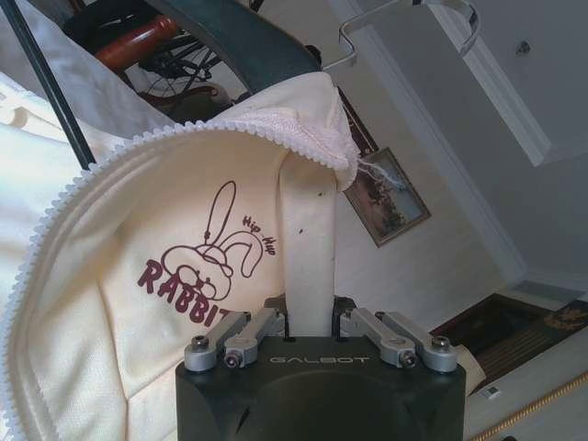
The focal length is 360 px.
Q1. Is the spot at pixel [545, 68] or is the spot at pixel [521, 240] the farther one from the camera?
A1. the spot at pixel [521, 240]

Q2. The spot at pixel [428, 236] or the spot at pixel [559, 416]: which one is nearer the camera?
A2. the spot at pixel [559, 416]

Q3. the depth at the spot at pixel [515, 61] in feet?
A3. 8 ft

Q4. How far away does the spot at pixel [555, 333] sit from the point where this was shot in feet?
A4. 8 ft

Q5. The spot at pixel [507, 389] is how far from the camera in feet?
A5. 7 ft

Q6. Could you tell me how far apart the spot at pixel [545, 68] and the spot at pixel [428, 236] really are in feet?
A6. 6 ft

